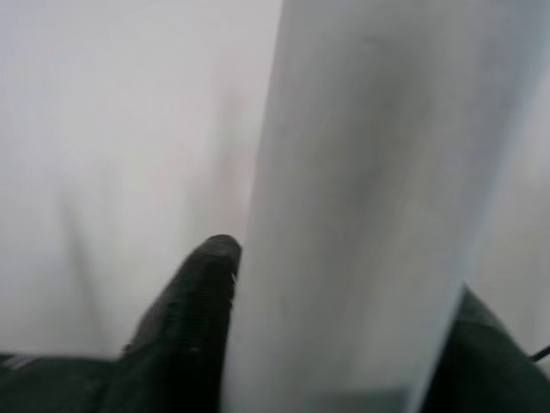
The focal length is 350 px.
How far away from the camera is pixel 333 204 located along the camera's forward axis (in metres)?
0.074

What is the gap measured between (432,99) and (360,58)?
1.9cm

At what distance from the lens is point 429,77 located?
81 millimetres

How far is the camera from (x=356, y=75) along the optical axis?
0.270 feet

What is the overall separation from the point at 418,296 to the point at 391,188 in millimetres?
22

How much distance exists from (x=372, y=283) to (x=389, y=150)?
0.028 metres

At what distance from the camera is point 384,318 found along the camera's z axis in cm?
6.5

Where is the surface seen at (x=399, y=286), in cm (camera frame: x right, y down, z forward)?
(2.3, 1.5, 6.7)

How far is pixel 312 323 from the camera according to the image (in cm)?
6.5

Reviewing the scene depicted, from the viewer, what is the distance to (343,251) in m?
0.069

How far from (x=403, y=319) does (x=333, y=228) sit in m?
0.022

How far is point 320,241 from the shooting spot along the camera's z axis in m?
0.072

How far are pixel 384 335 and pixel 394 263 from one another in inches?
0.53

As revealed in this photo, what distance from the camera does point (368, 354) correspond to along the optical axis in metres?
0.063

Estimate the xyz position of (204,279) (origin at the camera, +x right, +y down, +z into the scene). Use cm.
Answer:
(-1.5, 1.5, 7.2)

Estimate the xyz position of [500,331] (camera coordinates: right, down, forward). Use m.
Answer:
(0.041, 0.023, 0.064)

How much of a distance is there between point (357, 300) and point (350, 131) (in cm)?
3.7

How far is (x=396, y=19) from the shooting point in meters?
0.084
